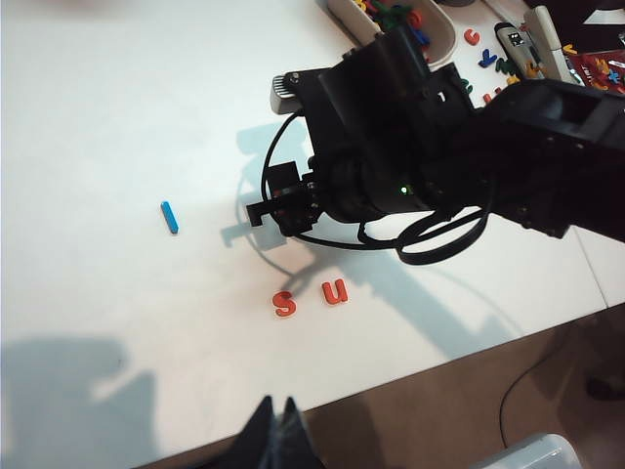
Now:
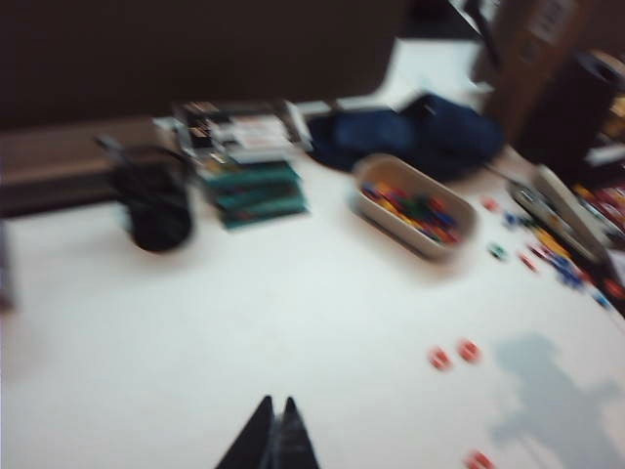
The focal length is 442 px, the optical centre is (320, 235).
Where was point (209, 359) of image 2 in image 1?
[117, 124]
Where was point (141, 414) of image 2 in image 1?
[27, 164]
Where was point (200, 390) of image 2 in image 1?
[102, 154]
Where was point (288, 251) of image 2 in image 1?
[231, 28]
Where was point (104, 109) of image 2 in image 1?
out of view
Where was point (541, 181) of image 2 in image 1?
[533, 19]
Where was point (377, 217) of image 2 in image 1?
[344, 13]
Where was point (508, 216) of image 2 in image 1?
[485, 51]
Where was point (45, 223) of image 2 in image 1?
out of view
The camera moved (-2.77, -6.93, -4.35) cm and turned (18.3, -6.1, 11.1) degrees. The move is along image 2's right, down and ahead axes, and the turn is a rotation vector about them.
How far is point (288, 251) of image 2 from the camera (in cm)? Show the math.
In image 1: (231, 28)
Lens distortion: small
Corrected for the turn = (231, 28) rotated by (-18.3, 6.1, -11.1) degrees = (263, 198)
Disparity in y = 198 − 251 = -53 px
Pixels from centre = 198 − 235 = -37 px
Depth = (focal length × move down − pixels from centre × move ahead) ÷ disparity = (442 × (-6.93) − (-37) × (-4.35)) ÷ (-53) = (-3063.06 − 160.95) ÷ (-53) = -3224.01 ÷ (-53) = 60.8 cm
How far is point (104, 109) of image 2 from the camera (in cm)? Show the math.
In image 1: out of view, so can't triangulate
Depth by eye ≈ 64.2 cm
